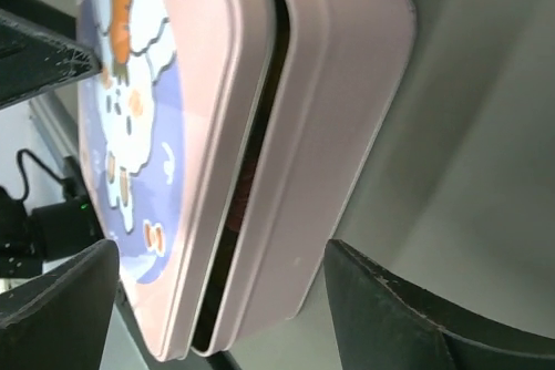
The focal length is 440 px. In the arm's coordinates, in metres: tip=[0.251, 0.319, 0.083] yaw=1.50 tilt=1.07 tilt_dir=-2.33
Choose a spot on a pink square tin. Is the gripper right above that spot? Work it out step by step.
Pink square tin: pixel (252, 52)
Going straight down, the gripper lands at: (335, 216)
Offset right in the image ≈ 0.014 m (measured parallel to the ground, though from here the point appears left of the landing spot)
Offset up in the image ≈ 0.064 m
Image right, in the arm's axes = (cos(yaw), sin(yaw)) = (cos(1.50), sin(1.50)) = (0.071, 0.997)
Image up, in the arm's axes = (-sin(yaw), cos(yaw)) = (-0.997, 0.071)
Move = offset right · image right + offset up · image up = 0.014 · (0.071, 0.997) + 0.064 · (-0.997, 0.071) = (-0.063, 0.019) m
Target = tip + move = (0.251, 0.319) + (-0.063, 0.019) = (0.188, 0.338) m
Length of the move = √((-0.063)² + 0.019²) = 0.066 m
Lined up (within 0.02 m)? 0.066 ≥ 0.02, so no
